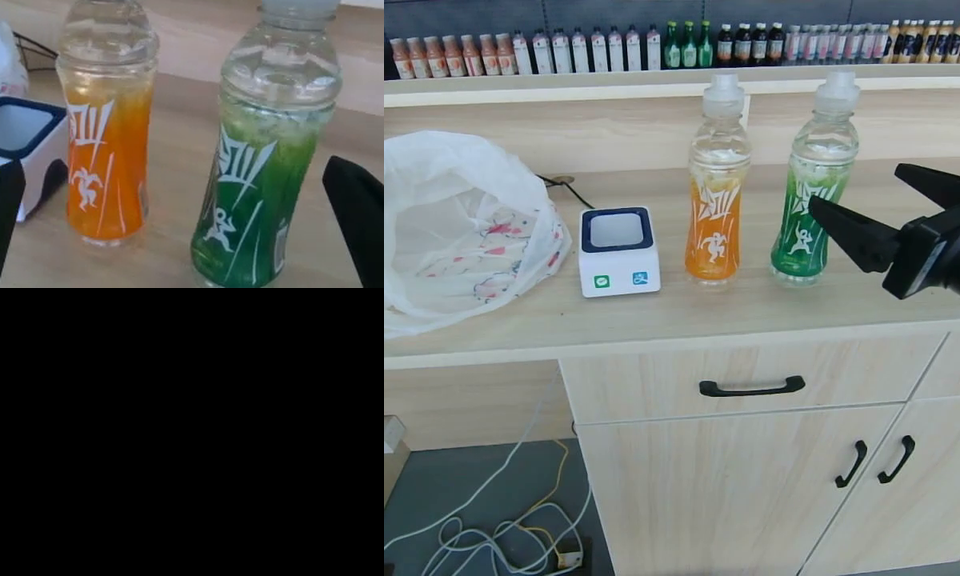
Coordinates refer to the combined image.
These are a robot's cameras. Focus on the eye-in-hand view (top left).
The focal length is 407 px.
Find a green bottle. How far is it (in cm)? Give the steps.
Pixel: (260, 150)
Opposite edges: (220, 109), (318, 141)
Apparent size = √((318 − 220)² + (141 − 109)²) = 103 px
Real size ≈ 5.9 cm
Depth = focal length × real size ÷ apparent size = 407 × 5.9 ÷ 103 = 23.3 cm
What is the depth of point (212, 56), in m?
0.638
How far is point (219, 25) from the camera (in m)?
0.607
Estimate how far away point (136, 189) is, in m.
0.311
